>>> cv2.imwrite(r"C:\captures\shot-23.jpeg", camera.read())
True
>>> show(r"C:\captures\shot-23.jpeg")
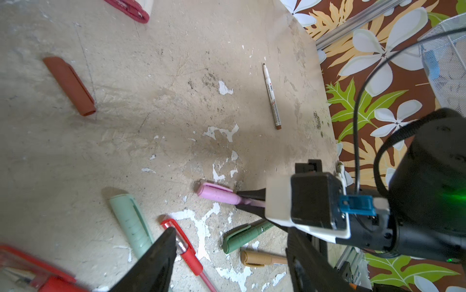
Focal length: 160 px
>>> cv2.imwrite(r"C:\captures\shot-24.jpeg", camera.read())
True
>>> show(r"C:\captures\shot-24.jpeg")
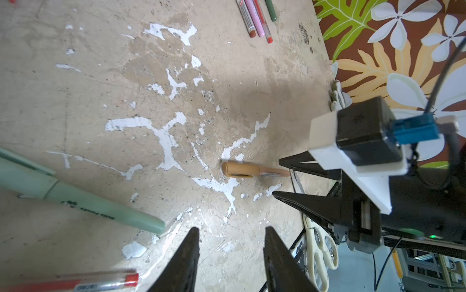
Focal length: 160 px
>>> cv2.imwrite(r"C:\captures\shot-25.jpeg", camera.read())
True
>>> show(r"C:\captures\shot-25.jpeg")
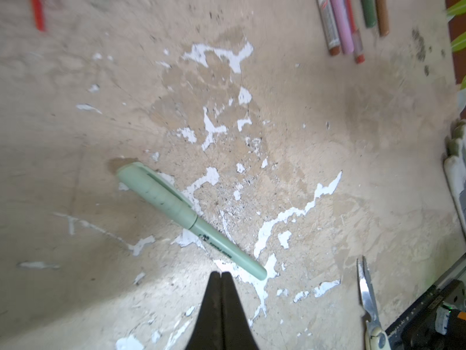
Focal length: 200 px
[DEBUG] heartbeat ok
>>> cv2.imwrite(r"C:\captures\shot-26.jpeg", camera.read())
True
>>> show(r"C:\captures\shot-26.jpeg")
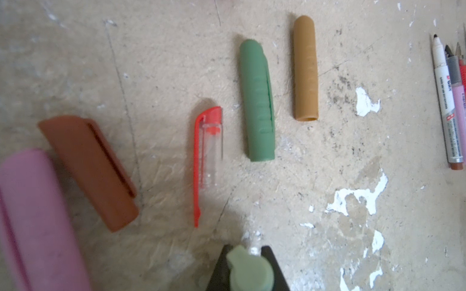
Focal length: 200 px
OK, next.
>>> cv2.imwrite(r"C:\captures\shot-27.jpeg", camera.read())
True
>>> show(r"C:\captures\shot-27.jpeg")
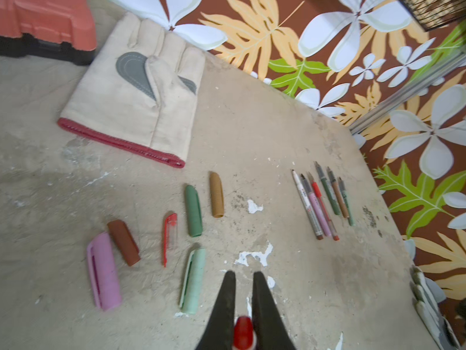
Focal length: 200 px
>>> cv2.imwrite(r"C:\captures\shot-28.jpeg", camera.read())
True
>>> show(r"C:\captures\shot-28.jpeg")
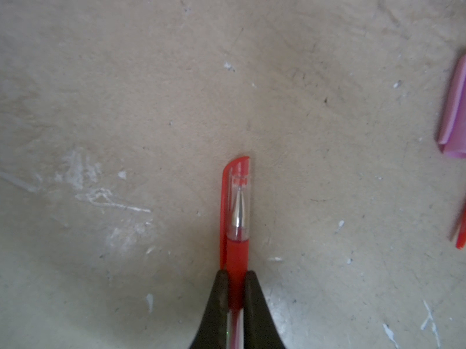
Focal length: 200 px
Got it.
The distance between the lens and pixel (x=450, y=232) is 11.2cm.
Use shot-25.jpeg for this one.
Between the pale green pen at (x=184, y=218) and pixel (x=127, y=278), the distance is 5.0cm.
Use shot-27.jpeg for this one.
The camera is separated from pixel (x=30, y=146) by 18.7cm.
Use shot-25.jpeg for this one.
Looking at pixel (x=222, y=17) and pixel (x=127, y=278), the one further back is pixel (x=222, y=17).
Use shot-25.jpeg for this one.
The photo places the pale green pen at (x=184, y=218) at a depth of 14.0cm.
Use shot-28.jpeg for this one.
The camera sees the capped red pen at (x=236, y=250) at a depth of 9.2cm.
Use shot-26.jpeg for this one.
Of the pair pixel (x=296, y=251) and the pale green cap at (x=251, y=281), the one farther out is pixel (x=296, y=251).
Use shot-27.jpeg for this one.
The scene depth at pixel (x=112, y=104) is 23.7cm.
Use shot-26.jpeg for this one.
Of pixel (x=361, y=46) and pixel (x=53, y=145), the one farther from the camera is pixel (x=361, y=46).
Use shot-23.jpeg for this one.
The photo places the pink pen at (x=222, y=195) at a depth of 19.9cm.
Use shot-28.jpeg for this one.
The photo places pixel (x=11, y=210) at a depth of 8.5cm.
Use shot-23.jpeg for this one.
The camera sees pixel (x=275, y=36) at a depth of 41.3cm.
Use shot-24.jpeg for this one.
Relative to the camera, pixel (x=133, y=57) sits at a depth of 15.7cm.
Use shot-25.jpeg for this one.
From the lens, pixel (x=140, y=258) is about 12.6cm away.
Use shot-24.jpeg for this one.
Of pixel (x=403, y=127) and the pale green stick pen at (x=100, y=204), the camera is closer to pixel (x=403, y=127).
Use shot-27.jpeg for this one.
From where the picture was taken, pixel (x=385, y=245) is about 47.5cm away.
